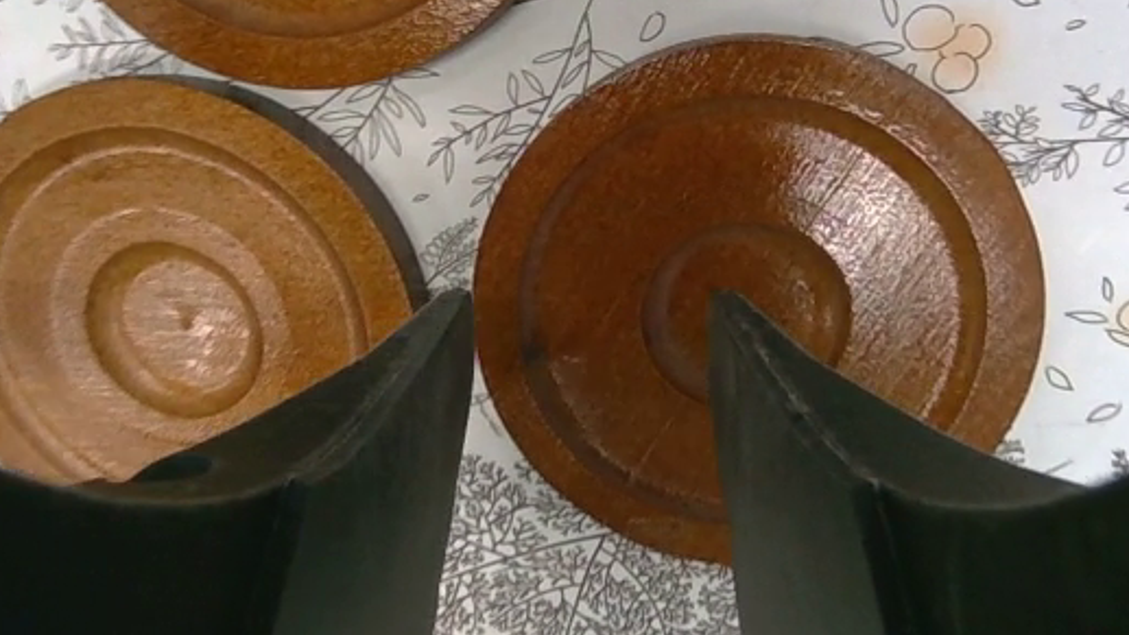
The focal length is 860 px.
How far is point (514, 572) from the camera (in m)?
0.199
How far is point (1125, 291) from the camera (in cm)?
16.8
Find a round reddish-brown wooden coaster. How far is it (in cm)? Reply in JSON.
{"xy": [787, 173], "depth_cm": 16.0}
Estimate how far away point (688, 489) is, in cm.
18.0
